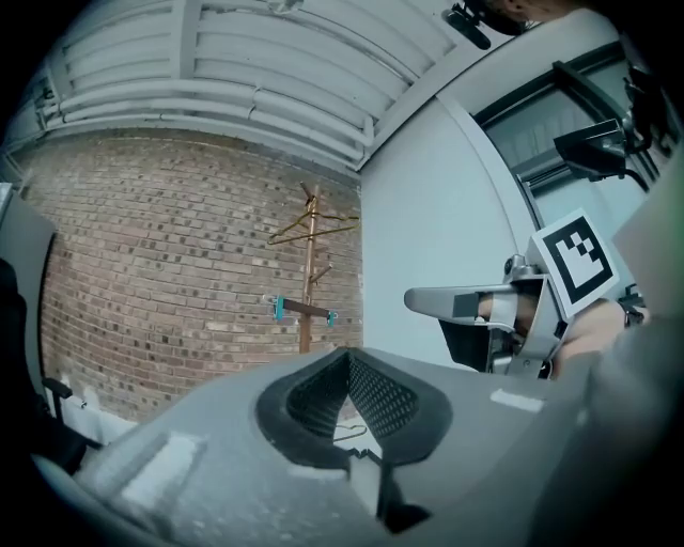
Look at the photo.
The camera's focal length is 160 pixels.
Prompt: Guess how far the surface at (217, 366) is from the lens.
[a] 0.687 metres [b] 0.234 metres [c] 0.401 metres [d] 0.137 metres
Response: [a]

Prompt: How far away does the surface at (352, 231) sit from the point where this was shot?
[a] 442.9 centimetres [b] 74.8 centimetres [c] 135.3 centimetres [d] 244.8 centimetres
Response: [c]

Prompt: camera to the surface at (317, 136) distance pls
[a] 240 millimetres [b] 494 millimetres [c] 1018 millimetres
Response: [c]

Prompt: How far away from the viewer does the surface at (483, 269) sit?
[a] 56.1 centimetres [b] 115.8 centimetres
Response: [a]

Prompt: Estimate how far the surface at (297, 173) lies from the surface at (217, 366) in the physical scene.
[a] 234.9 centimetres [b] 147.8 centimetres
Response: [b]

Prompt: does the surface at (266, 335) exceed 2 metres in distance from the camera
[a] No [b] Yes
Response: [a]

